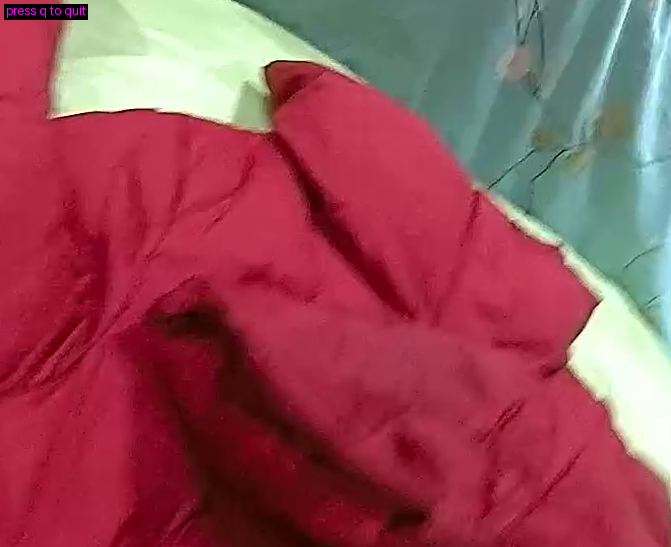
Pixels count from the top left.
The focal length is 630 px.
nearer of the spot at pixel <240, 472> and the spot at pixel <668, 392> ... the spot at pixel <240, 472>
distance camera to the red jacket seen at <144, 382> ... 19.7 cm
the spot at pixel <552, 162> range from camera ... 51.6 cm
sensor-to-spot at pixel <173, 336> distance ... 19.9 cm
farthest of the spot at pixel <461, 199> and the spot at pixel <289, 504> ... the spot at pixel <461, 199>
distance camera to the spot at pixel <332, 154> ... 32.2 cm
